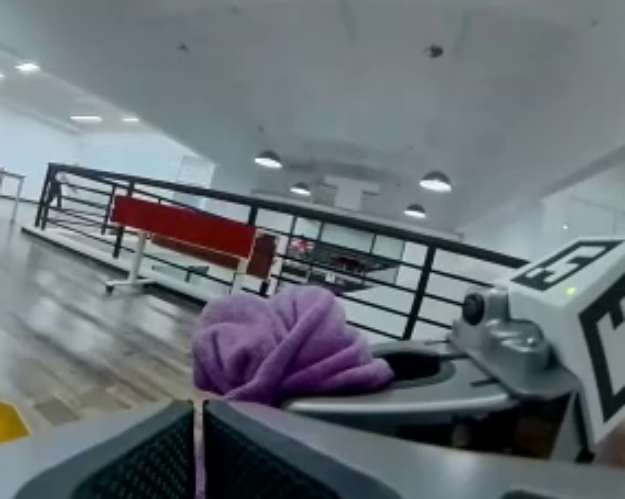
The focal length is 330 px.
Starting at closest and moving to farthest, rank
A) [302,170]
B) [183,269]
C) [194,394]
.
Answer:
[194,394]
[183,269]
[302,170]

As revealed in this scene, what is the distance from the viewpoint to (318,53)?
3.824m

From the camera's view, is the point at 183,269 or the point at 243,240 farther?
the point at 183,269

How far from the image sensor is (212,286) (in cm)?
292.9

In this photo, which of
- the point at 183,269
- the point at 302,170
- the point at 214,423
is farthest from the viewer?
the point at 302,170

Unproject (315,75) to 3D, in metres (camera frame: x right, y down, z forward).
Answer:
(0.142, -2.269, 4.198)

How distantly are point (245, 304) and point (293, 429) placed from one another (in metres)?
0.113

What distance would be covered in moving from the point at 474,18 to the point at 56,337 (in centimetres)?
436.2

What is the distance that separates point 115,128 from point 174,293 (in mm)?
3893

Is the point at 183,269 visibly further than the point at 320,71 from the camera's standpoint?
No

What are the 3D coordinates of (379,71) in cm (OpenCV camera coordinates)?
(91.6, -214.5, 396.1)

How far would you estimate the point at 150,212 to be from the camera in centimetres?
209.3

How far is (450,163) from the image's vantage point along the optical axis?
536.1 centimetres

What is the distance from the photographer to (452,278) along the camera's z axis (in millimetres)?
2626

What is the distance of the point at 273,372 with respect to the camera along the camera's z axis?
146mm

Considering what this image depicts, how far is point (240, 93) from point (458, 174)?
3633 mm

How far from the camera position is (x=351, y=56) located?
3800mm

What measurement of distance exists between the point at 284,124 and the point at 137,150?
2.591 meters

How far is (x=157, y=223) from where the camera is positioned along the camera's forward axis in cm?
208.0

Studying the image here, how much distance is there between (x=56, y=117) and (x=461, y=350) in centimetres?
658.1

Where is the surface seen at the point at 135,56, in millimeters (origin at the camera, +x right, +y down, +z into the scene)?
(-2237, -2709, 3682)

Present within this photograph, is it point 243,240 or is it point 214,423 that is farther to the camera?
point 243,240

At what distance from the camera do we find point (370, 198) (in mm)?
6171
